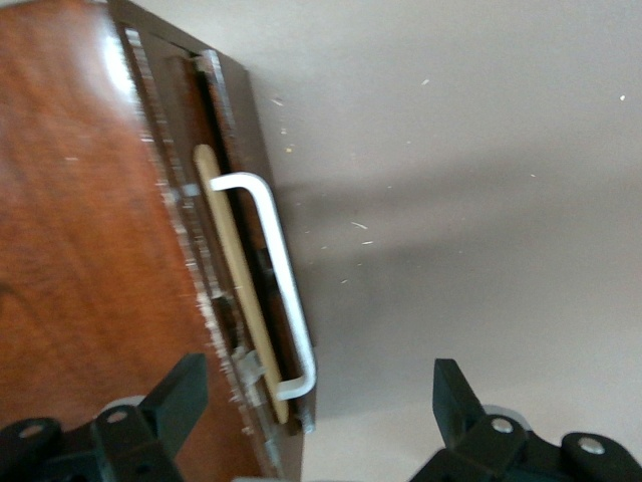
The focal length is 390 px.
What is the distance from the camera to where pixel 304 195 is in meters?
0.389

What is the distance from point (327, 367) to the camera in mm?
458

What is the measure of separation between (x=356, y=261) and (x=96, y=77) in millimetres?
292

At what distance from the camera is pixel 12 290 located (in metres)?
0.201

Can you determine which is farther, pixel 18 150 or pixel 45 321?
pixel 45 321

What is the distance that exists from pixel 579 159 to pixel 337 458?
0.449m

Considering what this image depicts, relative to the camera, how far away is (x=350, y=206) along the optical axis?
0.392m

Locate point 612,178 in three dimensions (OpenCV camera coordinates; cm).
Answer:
(28.4, -6.6, 37.9)

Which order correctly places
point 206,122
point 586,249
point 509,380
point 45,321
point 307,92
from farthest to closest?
point 509,380, point 586,249, point 307,92, point 206,122, point 45,321

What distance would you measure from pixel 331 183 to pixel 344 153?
0.104 feet

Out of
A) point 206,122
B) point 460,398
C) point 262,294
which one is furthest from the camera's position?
point 262,294

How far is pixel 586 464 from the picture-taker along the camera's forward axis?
88mm

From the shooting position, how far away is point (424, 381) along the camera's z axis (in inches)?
18.22

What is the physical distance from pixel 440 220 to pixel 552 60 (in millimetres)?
172

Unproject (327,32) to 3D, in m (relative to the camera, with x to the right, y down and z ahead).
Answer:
(0.003, -0.187, 0.340)

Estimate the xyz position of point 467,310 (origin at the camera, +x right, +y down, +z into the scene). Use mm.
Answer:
(160, 73, 431)

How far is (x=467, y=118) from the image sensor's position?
0.363 m

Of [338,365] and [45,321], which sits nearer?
[45,321]

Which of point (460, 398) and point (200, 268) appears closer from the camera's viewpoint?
point (460, 398)

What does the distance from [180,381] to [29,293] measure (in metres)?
0.127

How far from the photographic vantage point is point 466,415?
0.113 metres

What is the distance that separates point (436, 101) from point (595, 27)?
145 millimetres

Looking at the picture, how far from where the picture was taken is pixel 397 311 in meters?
0.432
